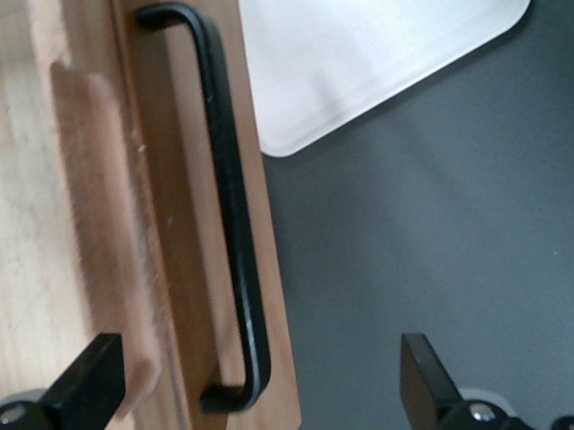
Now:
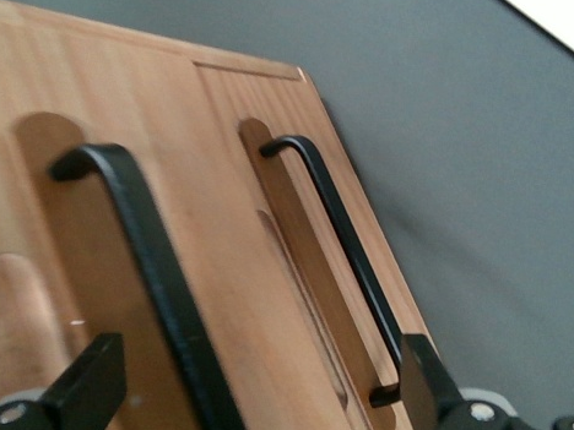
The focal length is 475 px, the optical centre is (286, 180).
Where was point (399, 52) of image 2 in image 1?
hidden
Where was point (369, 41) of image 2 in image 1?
hidden
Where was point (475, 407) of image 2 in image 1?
on the gripper
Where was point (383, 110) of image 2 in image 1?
hidden
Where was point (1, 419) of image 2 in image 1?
on the gripper
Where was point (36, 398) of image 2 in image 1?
on the gripper
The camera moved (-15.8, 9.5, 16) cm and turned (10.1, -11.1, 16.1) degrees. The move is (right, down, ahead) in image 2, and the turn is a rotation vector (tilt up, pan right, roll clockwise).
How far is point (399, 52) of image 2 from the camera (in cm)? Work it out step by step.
Same point in image 1: hidden, so can't triangulate
Depth ~ 37.6 cm
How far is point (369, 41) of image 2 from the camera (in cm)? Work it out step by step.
Same point in image 1: hidden, so can't triangulate
Depth ~ 38.7 cm
